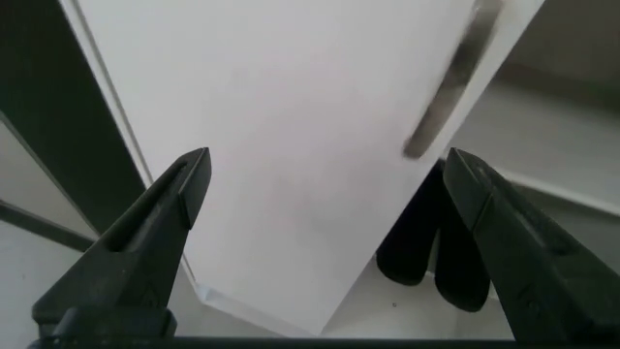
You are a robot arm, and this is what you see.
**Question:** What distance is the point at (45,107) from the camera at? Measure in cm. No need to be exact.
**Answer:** 35

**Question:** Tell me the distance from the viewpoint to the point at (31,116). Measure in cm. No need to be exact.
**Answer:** 37

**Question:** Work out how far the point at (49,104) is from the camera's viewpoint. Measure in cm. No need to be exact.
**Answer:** 35

